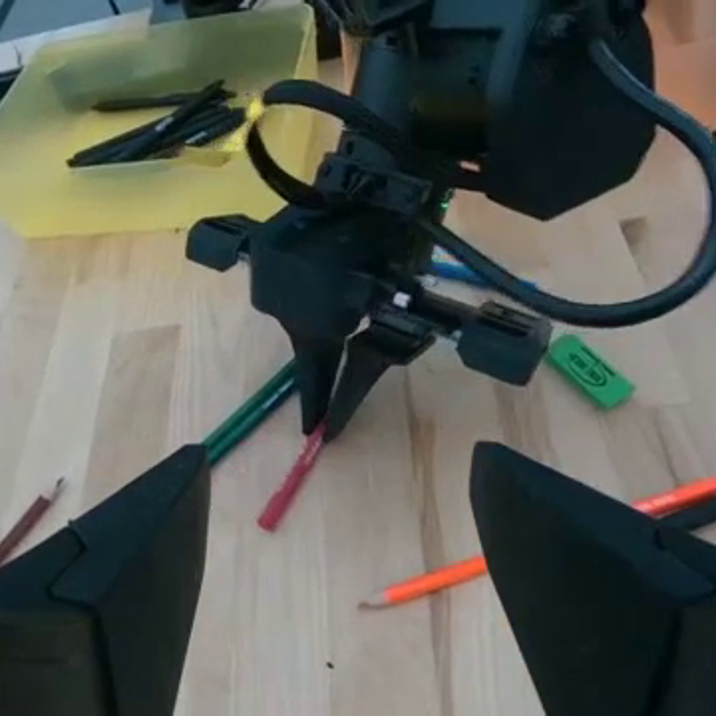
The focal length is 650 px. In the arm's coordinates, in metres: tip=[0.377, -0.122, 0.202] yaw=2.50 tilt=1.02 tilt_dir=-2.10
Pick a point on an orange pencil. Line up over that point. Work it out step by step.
Orange pencil: pixel (699, 490)
Where the gripper would land: (403, 710)
Gap right in the image ≈ 0.143 m
Gap up in the image ≈ 0.082 m
Image right, in the arm's axes = (cos(yaw), sin(yaw)) = (cos(2.50), sin(2.50)) = (-0.801, 0.598)
Image up, in the arm's axes = (-sin(yaw), cos(yaw)) = (-0.598, -0.801)
Move = gap right × image right + gap up × image up = 0.143 × (-0.801, 0.598) + 0.082 × (-0.598, -0.801) = (-0.164, 0.020) m
New position = tip + move = (0.377, -0.122) + (-0.164, 0.020) = (0.213, -0.102) m
Length of the move = √((-0.164)² + 0.020²) = 0.165 m
Lined up before moving (within 0.02 m)? 0.165 ≥ 0.02, so no
